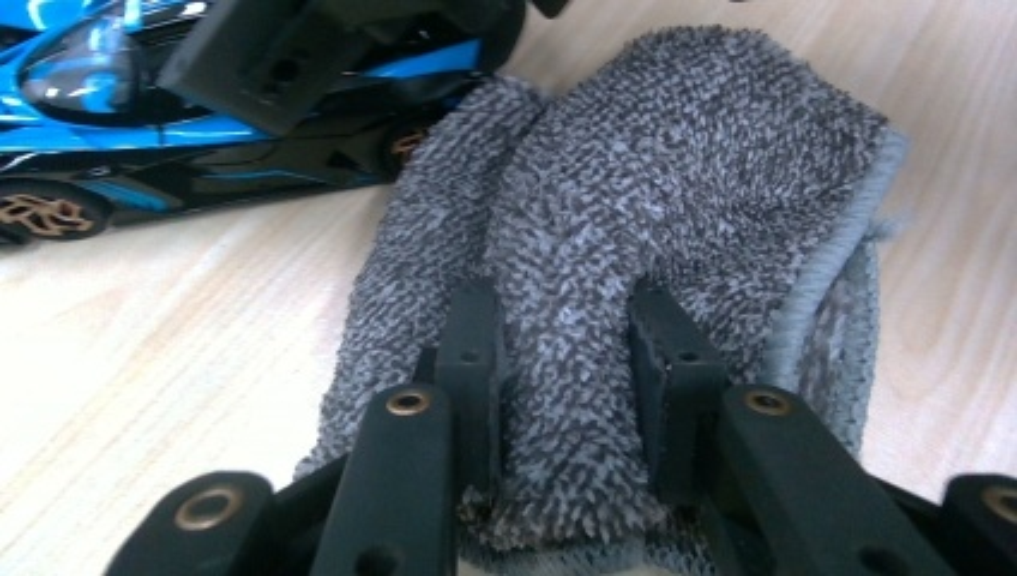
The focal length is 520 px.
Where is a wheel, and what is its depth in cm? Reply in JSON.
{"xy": [51, 210], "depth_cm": 12.0}
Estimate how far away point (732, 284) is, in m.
0.08
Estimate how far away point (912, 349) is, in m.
0.13
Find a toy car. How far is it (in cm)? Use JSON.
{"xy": [121, 154], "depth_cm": 11.6}
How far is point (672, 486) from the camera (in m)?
0.07
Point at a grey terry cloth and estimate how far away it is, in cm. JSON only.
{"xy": [696, 174], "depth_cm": 8.8}
